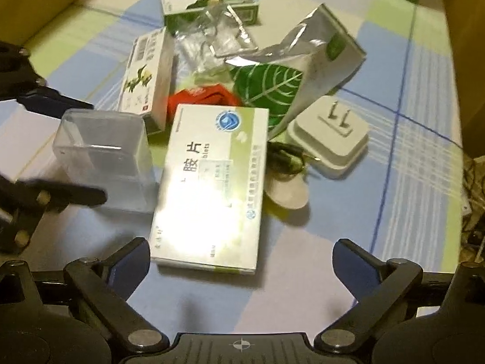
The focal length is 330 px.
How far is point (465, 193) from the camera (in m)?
0.639
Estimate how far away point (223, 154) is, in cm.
23.1
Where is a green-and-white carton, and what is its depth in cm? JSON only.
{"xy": [181, 7], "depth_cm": 35.3}
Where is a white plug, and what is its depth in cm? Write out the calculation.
Pixel: (328, 130)
Opposite edges: (307, 108), (355, 160)
Size in pixels = √((355 - 307)² + (160 - 108)²) = 71 px
Real size ≈ 6.2 cm
Distance = focal length · real size / size in pixels = 330 · 6.2 / 71 = 28.8 cm
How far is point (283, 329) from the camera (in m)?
0.207
